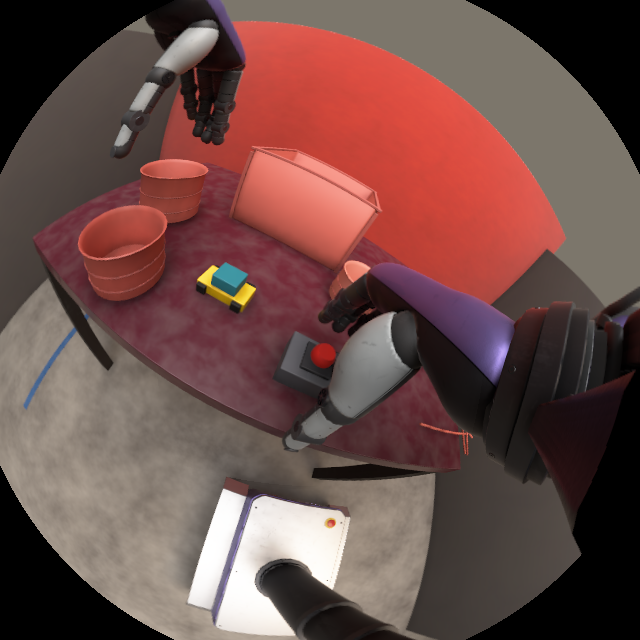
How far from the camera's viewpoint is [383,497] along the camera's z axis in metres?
0.90

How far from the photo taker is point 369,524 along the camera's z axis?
75.8 cm

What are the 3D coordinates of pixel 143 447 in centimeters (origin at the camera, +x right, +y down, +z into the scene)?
(-76.2, 55.0, 56.7)

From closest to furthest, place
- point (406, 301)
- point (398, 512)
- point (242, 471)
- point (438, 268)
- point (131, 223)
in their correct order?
point (406, 301) → point (131, 223) → point (242, 471) → point (398, 512) → point (438, 268)

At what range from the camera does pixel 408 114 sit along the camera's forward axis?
0.74m

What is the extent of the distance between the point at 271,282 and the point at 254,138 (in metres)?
1.29

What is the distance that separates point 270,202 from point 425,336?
53.3 cm

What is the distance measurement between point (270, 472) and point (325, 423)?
90.8 centimetres

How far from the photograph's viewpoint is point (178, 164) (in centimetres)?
39.4

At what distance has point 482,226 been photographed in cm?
106.5

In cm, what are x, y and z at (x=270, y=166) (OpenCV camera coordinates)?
(-12.3, -38.1, 42.0)

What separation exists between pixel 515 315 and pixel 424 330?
1.78 meters

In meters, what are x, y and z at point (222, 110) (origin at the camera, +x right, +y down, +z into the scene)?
(-0.158, -0.339, 0.195)

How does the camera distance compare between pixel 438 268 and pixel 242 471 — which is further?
pixel 438 268

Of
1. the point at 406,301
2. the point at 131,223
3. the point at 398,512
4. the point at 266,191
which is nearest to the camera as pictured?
the point at 406,301

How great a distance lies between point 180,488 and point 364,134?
6.652 ft

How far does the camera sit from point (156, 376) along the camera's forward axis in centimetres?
78.8

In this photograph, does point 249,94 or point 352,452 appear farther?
point 249,94

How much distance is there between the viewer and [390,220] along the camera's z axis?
49.03 inches

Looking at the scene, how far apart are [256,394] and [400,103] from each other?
1530 millimetres

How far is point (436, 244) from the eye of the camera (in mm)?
1266

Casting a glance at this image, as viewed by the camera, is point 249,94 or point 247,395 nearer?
point 247,395

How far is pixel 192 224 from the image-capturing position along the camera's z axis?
44.5 centimetres
